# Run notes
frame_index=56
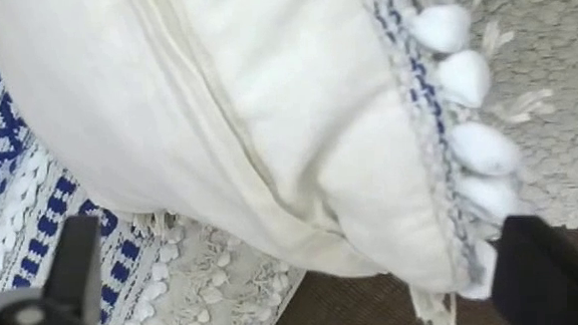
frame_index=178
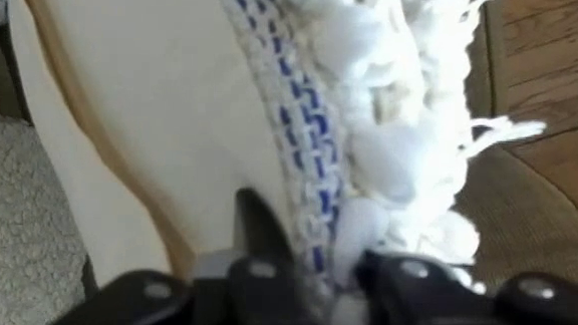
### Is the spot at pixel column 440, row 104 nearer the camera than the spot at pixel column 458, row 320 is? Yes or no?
No.

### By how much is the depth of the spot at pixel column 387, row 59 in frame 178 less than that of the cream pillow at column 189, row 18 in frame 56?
84 millimetres.

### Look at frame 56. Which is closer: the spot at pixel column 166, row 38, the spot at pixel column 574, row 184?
The spot at pixel column 166, row 38.

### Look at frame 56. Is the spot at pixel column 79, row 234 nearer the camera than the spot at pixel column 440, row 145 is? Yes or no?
Yes.

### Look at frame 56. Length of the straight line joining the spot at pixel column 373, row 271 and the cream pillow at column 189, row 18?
110 millimetres.

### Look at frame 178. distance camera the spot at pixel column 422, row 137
156 millimetres.

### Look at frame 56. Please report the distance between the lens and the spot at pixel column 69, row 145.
403 millimetres.

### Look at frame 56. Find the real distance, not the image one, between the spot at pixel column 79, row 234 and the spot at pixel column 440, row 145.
135 millimetres.

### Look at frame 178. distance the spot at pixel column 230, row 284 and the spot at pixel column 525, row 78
1299 millimetres.

